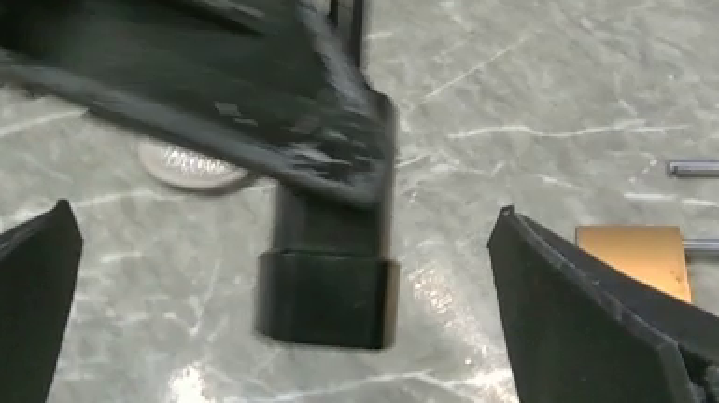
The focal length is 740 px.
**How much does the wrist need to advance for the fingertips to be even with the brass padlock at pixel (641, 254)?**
108 mm from the fingertips.

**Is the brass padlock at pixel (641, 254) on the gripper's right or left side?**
Easy: right.

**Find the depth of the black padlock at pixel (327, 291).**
Around 127 mm.

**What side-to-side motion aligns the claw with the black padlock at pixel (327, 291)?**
It's 9 mm right.

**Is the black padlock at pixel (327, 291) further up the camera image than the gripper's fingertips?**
No.

